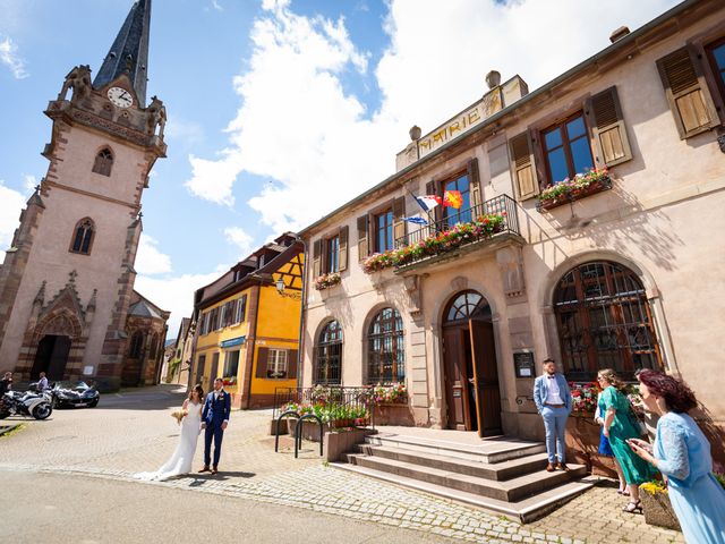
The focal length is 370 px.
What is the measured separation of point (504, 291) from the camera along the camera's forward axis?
8.25 m

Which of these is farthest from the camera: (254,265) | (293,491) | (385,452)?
(254,265)

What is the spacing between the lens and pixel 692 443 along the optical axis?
7.80ft

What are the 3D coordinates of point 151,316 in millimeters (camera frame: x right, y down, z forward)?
(-19895, 4214, 34875)

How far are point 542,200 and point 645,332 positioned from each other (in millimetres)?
3226

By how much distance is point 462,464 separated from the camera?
5.82 metres

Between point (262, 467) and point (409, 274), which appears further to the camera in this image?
point (409, 274)

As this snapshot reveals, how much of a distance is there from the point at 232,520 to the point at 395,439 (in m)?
3.81

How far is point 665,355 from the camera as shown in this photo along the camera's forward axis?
6.07m

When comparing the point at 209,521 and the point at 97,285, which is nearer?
the point at 209,521

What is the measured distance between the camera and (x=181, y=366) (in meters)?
42.6

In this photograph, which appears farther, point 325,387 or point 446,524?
point 325,387

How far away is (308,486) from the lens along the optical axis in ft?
19.3

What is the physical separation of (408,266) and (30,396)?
1495cm

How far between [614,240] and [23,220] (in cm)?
3093

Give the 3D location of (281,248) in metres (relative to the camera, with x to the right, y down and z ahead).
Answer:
(-4.66, -1.34, 21.31)

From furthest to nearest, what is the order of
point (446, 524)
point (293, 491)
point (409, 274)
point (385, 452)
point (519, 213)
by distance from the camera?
point (409, 274) > point (519, 213) > point (385, 452) > point (293, 491) > point (446, 524)

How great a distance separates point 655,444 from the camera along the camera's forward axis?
8.49 ft

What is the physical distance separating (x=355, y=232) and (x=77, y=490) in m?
9.65

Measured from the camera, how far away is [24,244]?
22.5m

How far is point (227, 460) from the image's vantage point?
7.71 metres

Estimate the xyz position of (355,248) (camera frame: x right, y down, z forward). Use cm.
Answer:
(-25, -80, 1279)

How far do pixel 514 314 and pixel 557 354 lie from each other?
1.16 metres
